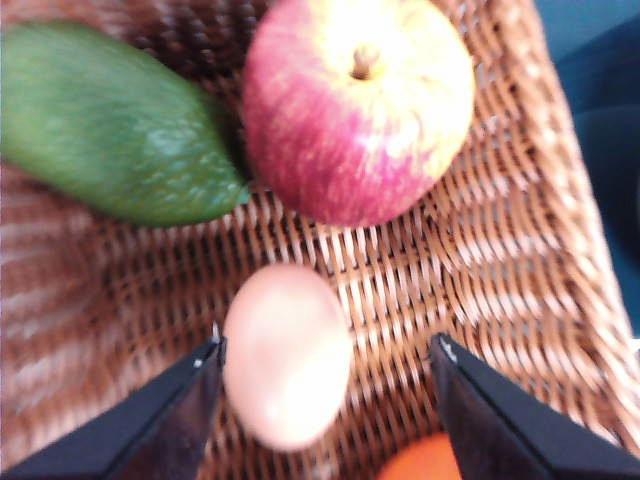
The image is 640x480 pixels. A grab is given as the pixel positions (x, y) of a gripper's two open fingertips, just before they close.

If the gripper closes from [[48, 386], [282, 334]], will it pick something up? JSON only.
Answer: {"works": false, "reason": "finger_hits_object"}

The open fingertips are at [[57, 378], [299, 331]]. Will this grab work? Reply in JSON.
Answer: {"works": false, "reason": "finger_hits_object"}

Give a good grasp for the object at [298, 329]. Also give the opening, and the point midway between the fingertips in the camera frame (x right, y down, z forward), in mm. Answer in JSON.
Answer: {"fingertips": [[200, 358], [369, 331]], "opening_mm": 64, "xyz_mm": [-17, 40, 171]}

